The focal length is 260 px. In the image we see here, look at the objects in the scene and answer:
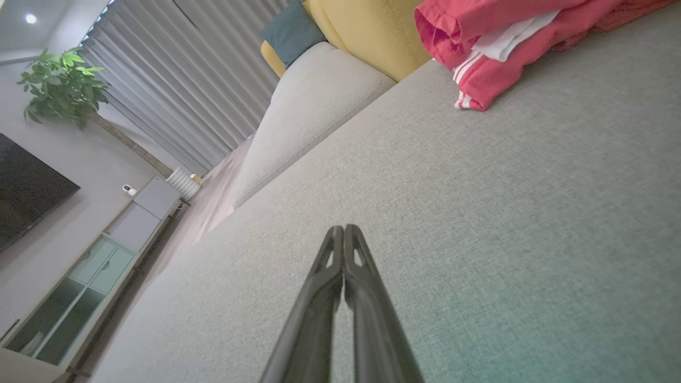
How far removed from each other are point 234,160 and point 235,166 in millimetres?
328

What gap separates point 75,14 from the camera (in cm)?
275.7

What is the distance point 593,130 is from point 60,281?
2695 mm

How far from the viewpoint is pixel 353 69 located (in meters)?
0.785

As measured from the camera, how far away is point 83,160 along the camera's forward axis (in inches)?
101.35

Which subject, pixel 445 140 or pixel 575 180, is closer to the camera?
pixel 575 180

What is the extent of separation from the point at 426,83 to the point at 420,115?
0.079 m

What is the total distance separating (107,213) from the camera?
2482mm

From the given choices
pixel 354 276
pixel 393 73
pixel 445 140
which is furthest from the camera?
pixel 393 73

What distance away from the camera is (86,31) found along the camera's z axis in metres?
2.872

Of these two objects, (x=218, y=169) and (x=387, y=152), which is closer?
(x=387, y=152)

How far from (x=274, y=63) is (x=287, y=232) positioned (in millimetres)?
2833

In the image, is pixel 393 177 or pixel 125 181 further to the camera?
pixel 125 181

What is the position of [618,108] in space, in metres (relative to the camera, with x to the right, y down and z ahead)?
(0.173, -0.065, 0.154)

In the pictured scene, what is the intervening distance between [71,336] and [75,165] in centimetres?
175.5

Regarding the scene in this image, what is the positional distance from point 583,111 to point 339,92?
0.606m

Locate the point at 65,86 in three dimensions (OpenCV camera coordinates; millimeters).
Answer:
(-2734, -1248, 2448)

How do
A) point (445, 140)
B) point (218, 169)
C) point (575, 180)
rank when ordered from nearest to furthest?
point (575, 180) → point (445, 140) → point (218, 169)

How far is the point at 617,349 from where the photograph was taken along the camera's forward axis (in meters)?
0.102

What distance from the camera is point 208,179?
354.0 cm

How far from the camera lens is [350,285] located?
0.256 feet

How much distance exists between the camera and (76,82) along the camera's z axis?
2.516m

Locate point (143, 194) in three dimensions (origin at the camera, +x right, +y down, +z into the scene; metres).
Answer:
(-2.036, -0.181, 2.657)
